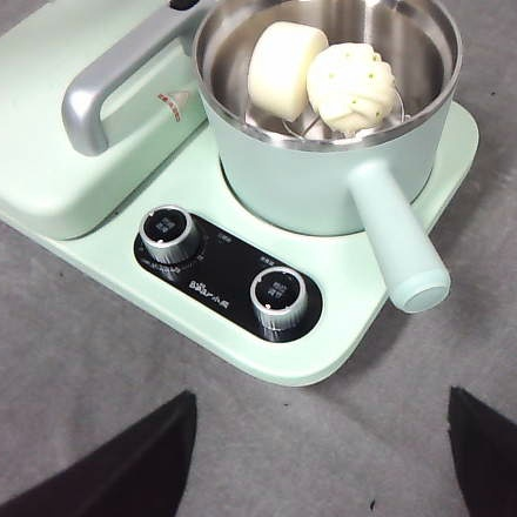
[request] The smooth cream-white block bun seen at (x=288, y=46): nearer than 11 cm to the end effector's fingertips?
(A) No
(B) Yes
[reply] A
